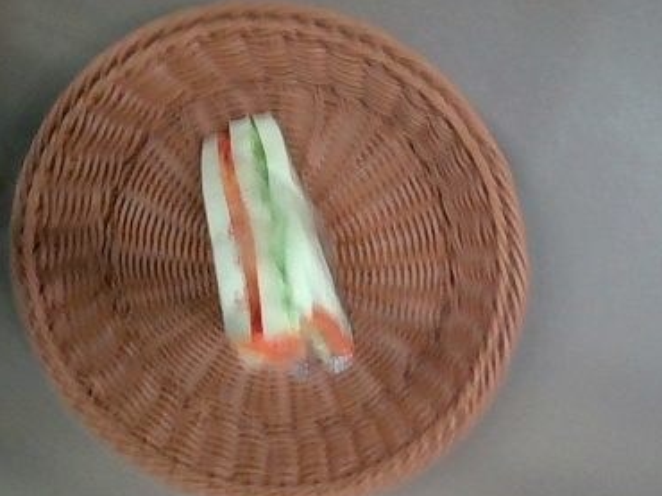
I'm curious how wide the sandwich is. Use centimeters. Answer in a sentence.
Width-wise, the sandwich comes in at 5.4 centimetres.
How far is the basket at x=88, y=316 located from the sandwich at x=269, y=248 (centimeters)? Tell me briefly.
Straight-line distance, the basket to the sandwich: 15.5 centimetres.
